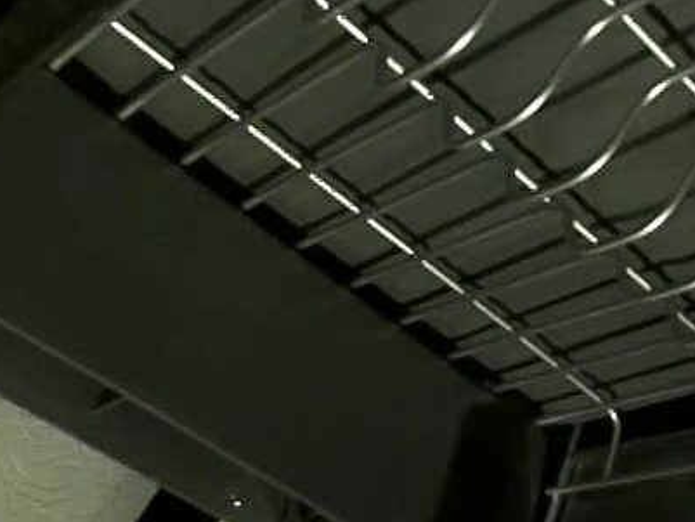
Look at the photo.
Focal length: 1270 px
Next, the distance between the spot at pixel x=664, y=234 and the dishrack at x=477, y=71. Measure in metres.

Around 0.099 meters.

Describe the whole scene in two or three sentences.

A dim, tilted view shows a metal wire rack with straight crossing bars and wavy curved wires, some of them catching bright light. A large, plain dark panel runs diagonally beside it. A pale textured surface shows in the bottom left corner.

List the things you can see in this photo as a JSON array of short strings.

["metal wire rack", "curved wire dividers", "dark flat panel", "pale textured surface"]

how far away is the dishrack at x=477, y=71 from the camera in this shot
Measure in metres.

Around 0.460 meters.

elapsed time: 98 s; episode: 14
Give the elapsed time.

98 s

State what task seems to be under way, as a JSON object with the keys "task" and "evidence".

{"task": "unclear, possibly loading or unloading a wire rack", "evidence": "the camera is close to an empty-looking wire rack and no object is visibly being held"}

